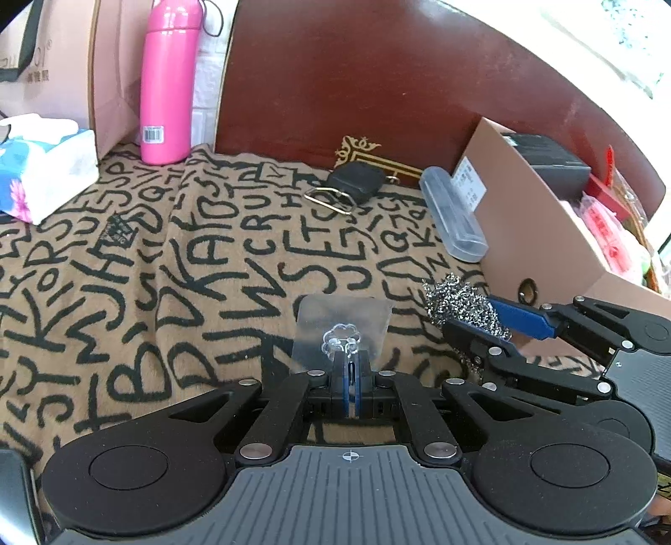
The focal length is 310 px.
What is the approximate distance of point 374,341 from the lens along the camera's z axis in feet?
0.577

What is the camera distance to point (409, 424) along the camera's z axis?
70mm

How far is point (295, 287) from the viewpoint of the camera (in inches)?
8.83

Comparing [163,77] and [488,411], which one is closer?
[488,411]

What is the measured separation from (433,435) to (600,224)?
32.2 centimetres

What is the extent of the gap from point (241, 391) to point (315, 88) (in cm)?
34.2

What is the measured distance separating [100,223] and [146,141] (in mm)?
125

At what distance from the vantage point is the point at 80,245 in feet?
0.602

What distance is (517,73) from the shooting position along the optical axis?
0.289 meters

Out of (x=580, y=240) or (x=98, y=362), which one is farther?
(x=580, y=240)

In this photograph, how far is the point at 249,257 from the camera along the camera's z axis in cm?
23.0

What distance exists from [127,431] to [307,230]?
228 mm

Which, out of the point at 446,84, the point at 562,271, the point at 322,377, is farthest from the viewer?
the point at 446,84

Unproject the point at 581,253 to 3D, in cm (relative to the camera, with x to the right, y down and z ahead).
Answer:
(17.4, -2.3, 18.5)

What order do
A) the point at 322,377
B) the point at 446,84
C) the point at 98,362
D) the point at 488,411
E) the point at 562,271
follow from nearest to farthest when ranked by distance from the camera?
the point at 488,411 → the point at 322,377 → the point at 98,362 → the point at 562,271 → the point at 446,84

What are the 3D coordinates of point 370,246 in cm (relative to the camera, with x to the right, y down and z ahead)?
(2.0, -3.4, 27.3)

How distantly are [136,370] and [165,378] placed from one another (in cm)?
2.0

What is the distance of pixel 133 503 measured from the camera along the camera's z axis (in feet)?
0.120

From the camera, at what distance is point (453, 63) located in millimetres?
288

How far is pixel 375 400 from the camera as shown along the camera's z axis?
98 mm

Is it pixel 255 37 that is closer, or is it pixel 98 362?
pixel 98 362

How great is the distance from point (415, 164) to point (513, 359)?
321 mm

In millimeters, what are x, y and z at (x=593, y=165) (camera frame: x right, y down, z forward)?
(414, -201, 380)
